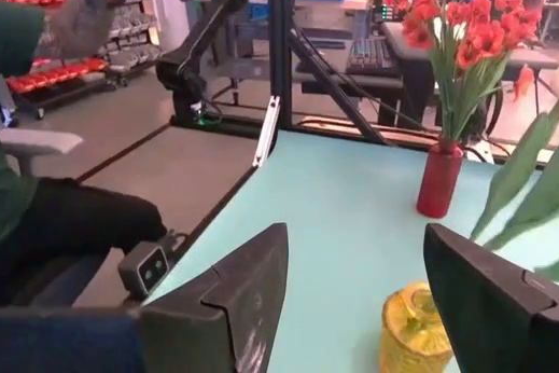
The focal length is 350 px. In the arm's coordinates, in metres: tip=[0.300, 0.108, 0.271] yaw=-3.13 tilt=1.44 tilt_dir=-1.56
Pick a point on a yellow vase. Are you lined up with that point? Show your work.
Yellow vase: pixel (414, 330)
Going straight down, the gripper lands: below the picture
Gap right in the picture ≈ 0.071 m
Gap up in the picture ≈ 0.121 m
Picture right, in the arm's axes = (cos(yaw), sin(yaw)) = (cos(-3.13), sin(-3.13)) = (-1.000, -0.012)
Picture up, in the arm's axes = (-sin(yaw), cos(yaw)) = (0.012, -1.000)
Move = gap right × picture right + gap up × picture up = 0.071 × (-1.000, -0.012) + 0.121 × (0.012, -1.000) = (-0.070, -0.122) m
Target = tip + move = (0.300, 0.108) + (-0.070, -0.122) = (0.230, -0.014) m
Length of the move = √((-0.070)² + (-0.122)²) = 0.141 m
Lined up (within 0.02 m)? 0.141 ≥ 0.02, so no
